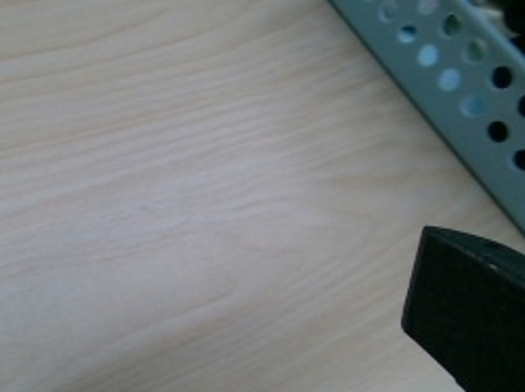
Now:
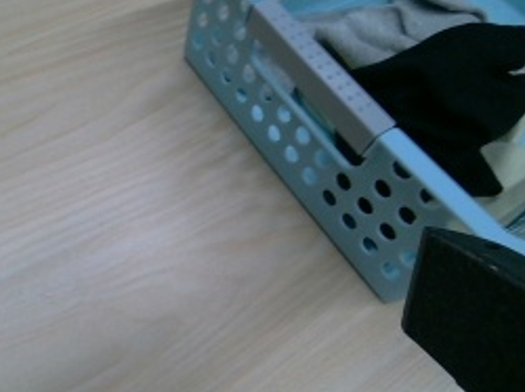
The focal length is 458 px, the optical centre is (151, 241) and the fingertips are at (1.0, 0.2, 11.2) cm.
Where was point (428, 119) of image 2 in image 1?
out of view
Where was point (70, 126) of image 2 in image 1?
[181, 35]
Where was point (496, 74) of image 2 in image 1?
out of view
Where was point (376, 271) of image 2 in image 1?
out of view
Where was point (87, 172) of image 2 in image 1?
[199, 84]
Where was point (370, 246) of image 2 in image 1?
out of view
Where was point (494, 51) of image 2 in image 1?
out of view
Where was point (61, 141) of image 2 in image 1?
[171, 49]
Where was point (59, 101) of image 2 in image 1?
[170, 8]
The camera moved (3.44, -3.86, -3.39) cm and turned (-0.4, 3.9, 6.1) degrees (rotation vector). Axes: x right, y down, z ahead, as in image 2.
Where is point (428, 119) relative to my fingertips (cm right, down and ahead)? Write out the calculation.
Match in image 1: out of view, so can't triangulate
Depth ≈ 21.4 cm
Right of the camera ≈ 13.1 cm
Down from the camera ≈ -5.8 cm
Offset = (right, down, depth) - fingertips = (13.1, -5.8, 21.4) - (1.0, 0.2, 11.2) = (12.1, -6.0, 10.2) cm
Is that point where the fingertips would close? no
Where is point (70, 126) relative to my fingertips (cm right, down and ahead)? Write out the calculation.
Match in image 1: (181, 35)
Lens distortion: small
With the camera's turn undone = (181, 35) rotated by (0.4, -3.9, -6.1) degrees = (128, 31)
Shift in y = 31 - 126 = -95 px
Pixels from centre = 31 - 241 = -210 px
Depth = (focal length * move down - pixels from centre * move ahead) / shift = (458 * (-3.86) - (-210) * (-3.39)) / (-95) = (-1767.88 - 711.9) / (-95) = -2479.78 / (-95) = 26.1 cm
Right of the camera = (x - centre x) * depth / focal length = (70 - 151) * 26.1 / 458 = -4.6 cm
Down from the camera = (y - centre y) * depth / focal length = (126 - 241) * 26.1 / 458 = -6.6 cm
Offset = (right, down, depth) - fingertips = (-4.6, -6.6, 26.1) - (1.0, 0.2, 11.2) = (-5.6, -6.8, 14.9) cm
Is that point where the fingertips would close? no
